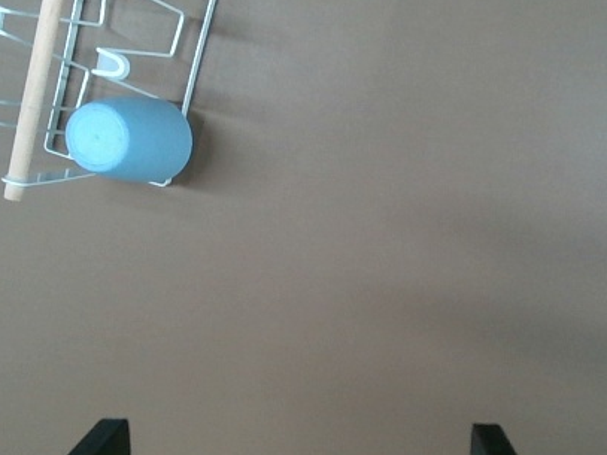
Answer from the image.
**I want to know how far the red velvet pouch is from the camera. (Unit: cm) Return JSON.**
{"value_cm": null}

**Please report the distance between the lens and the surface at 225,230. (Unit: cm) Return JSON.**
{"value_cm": 61.5}

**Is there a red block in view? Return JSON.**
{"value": false}

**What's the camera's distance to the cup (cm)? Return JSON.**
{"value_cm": 45.2}

